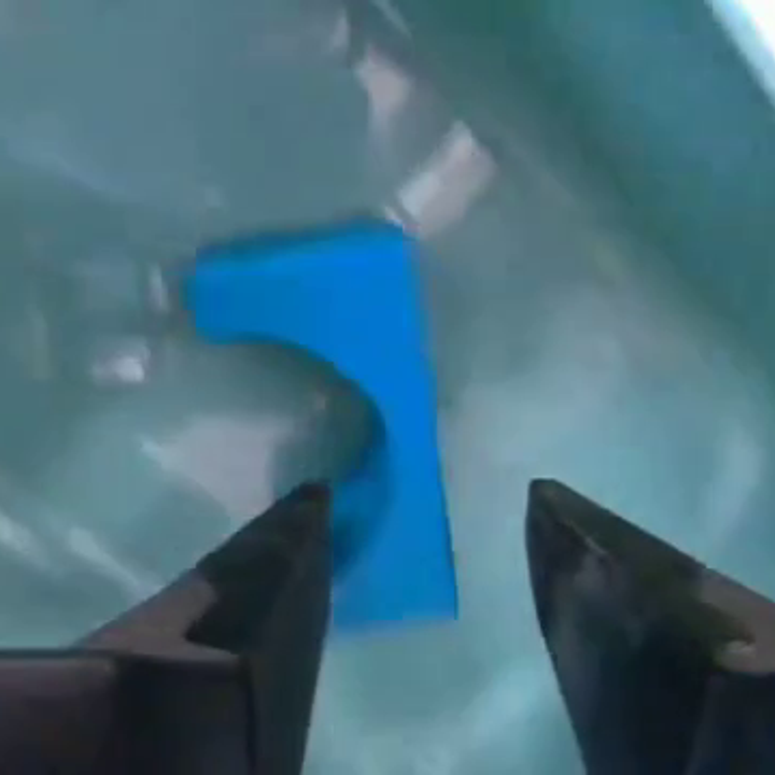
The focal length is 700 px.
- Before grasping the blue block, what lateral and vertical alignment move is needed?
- Adjust 1.8 cm left and 3.4 cm up.
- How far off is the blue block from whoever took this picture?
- Roughly 10.6 cm.
